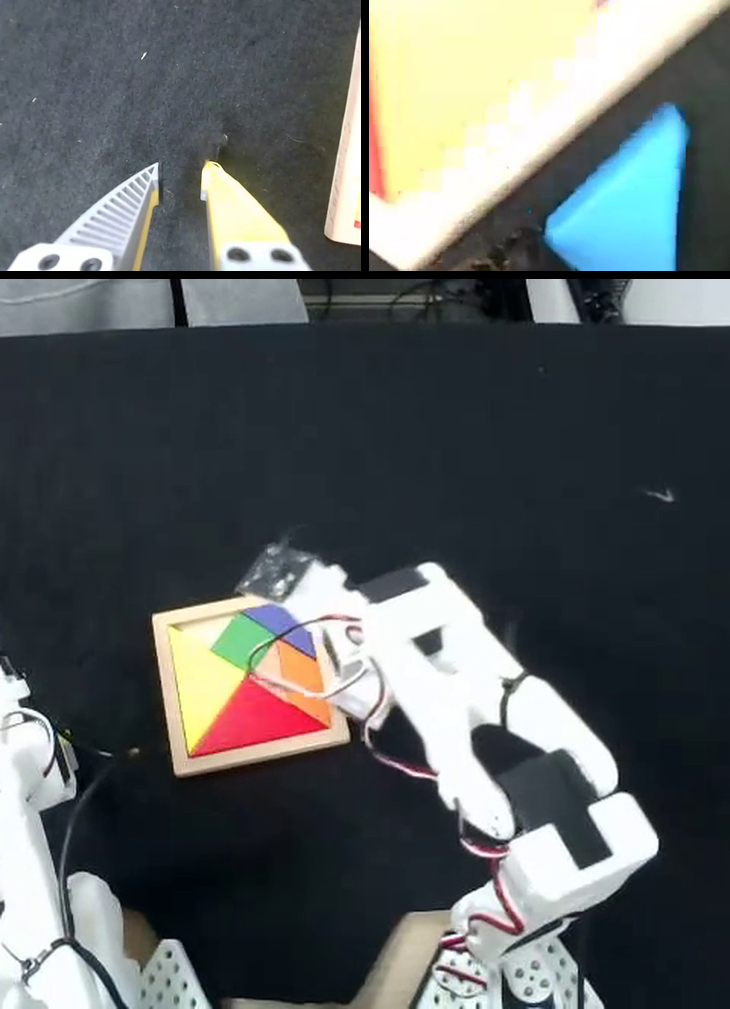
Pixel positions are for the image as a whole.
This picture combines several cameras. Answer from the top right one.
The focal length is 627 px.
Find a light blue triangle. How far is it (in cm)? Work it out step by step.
Location: (632, 217)
Opposite edges: (549, 214), (676, 222)
Span in pixels = √((676 - 549)² + (222 - 214)²) = 127 px
Actual span ≈ 2.5 cm
Depth = focal length × actual span / span in pixels = 627 × 2.5 / 127 = 12.3 cm
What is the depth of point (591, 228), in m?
0.12
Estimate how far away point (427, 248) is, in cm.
12.4
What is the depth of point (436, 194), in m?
0.12
